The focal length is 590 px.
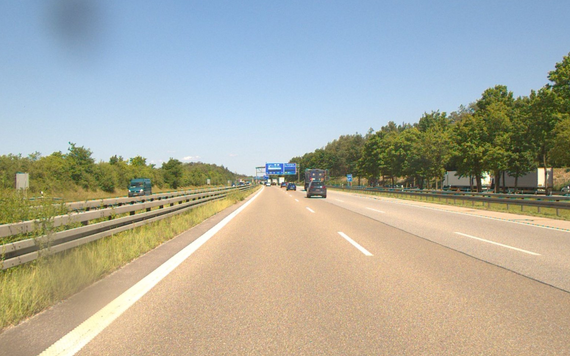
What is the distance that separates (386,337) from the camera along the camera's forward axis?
5.84 m

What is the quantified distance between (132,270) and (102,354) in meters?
4.95

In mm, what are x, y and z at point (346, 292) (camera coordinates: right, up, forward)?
(848, -1504, 8135)

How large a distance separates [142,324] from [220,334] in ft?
2.97

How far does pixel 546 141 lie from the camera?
157 feet

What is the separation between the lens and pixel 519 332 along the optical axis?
5.99 meters

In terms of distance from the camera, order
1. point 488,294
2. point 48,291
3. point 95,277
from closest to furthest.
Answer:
point 48,291, point 488,294, point 95,277

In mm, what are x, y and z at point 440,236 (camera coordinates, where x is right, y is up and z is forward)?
(4331, -1560, 16542)

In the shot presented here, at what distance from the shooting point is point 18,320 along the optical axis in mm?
6315

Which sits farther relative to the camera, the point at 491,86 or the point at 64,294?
the point at 491,86

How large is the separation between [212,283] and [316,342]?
3452mm

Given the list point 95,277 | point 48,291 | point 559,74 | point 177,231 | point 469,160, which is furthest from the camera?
point 469,160

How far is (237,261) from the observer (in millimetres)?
11209

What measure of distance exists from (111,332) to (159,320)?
574 millimetres

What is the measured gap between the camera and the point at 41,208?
9246 mm

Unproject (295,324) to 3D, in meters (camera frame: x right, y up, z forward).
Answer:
(0.11, -1.50, 6.34)

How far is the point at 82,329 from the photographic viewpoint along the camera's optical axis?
19.8 ft

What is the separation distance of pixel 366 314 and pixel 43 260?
4.82 m

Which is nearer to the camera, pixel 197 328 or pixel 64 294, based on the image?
pixel 197 328

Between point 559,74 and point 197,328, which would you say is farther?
point 559,74

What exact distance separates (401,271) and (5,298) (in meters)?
6.25

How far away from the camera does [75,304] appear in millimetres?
7400

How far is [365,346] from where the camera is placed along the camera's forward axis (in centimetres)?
552
